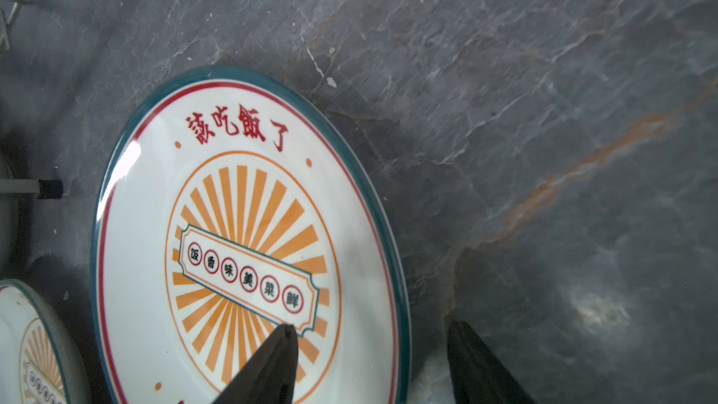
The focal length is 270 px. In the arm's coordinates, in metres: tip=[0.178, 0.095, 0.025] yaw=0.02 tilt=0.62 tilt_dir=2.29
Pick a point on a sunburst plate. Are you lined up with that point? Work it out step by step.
Sunburst plate: at (246, 255)
Where the gripper would land if lowered straight down: (380, 319)
Offset right in the picture ≈ -0.075 m
Offset up in the picture ≈ 0.016 m
Picture right, in the arm's axes = (cos(yaw), sin(yaw)) = (cos(0.02), sin(0.02)) = (1.000, 0.020)
Picture up, in the arm's axes = (-sin(yaw), cos(yaw)) = (-0.020, 1.000)
Move = offset right × picture right + offset up × picture up = -0.075 × (1.000, 0.020) + 0.016 × (-0.020, 1.000) = (-0.075, 0.015) m
Goal = tip + move = (0.178, 0.095) + (-0.075, 0.015) = (0.103, 0.110) m
Distance to move = √((-0.075)² + 0.015²) = 0.076 m
Lined up (within 0.02 m)? 0.076 ≥ 0.02, so no
